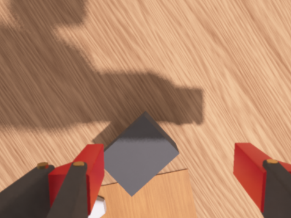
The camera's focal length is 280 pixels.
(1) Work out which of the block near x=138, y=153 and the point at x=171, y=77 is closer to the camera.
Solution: The closer one is the block near x=138, y=153.
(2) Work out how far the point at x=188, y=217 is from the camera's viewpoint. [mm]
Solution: Somewhere near 259 mm.
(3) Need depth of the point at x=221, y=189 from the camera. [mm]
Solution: Depth: 258 mm.
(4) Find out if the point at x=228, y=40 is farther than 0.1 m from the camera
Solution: yep
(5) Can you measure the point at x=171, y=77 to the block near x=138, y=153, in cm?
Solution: Roughly 7.7 cm.
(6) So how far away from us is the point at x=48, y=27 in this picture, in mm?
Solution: It's 250 mm away.
